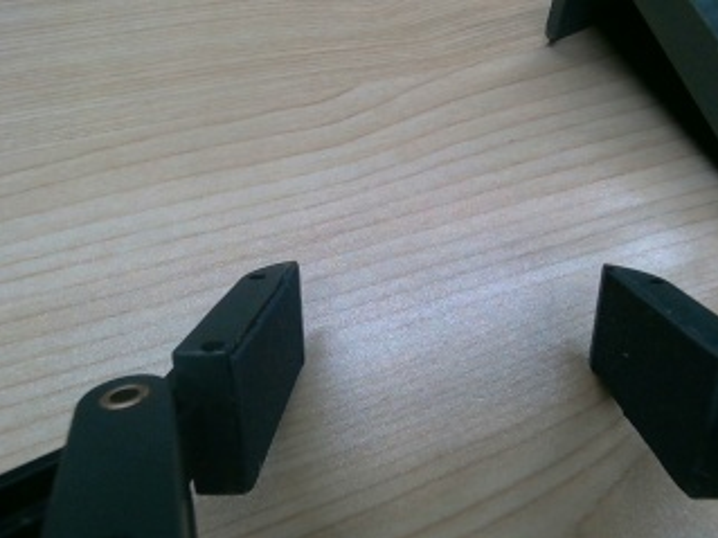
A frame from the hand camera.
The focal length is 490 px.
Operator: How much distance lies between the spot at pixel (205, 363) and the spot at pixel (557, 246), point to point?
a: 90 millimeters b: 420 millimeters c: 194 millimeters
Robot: a
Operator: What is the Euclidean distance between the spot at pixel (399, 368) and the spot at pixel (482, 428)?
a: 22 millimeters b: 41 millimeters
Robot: a
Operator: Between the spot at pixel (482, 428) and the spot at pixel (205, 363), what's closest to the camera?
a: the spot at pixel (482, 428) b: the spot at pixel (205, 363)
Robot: b
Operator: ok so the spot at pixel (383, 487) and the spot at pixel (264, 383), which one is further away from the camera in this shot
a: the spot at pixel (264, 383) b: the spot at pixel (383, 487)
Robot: b
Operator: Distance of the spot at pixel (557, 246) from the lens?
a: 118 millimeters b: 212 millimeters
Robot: a
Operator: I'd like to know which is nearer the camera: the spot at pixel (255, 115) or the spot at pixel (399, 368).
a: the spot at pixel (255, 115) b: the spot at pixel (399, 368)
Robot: b
